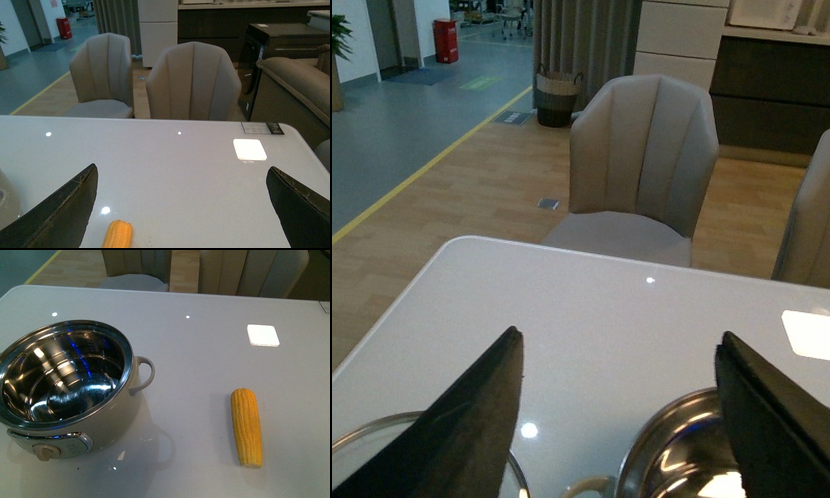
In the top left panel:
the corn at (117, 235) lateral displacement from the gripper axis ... 9 cm to the left
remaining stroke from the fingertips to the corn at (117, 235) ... 15 cm
